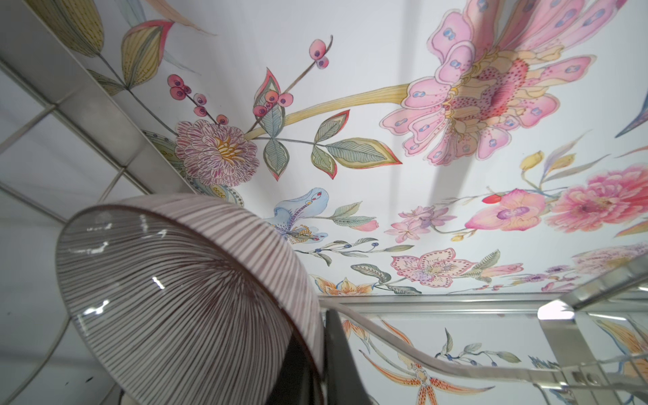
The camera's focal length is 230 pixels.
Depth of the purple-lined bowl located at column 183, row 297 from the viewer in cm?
11.6 cm, roughly.
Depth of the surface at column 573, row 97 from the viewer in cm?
18.8 cm, roughly.
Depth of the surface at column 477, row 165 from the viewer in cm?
24.9 cm, roughly.
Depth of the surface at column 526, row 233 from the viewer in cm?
34.1 cm, roughly.
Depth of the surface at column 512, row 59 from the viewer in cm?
16.9 cm, roughly.
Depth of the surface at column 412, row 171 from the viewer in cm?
26.3 cm, roughly.
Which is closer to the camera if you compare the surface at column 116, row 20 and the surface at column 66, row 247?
The surface at column 66, row 247 is nearer.
